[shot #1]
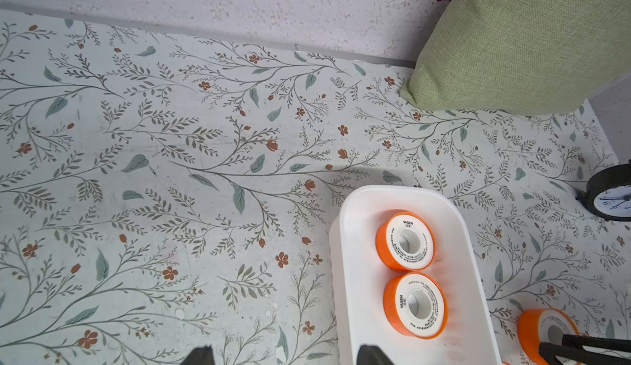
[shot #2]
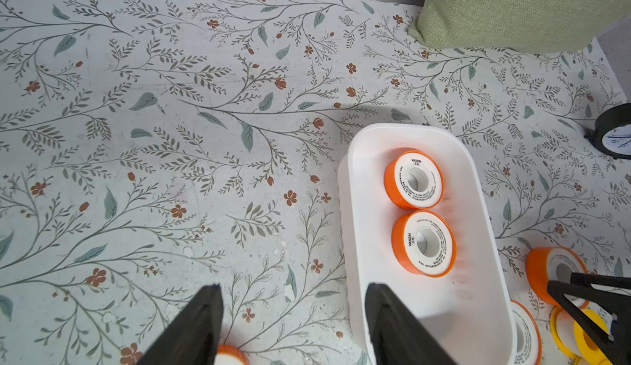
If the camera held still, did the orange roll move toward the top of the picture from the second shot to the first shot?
No.
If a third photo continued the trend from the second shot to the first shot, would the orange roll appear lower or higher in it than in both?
Lower.
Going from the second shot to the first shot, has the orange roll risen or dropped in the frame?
Dropped.
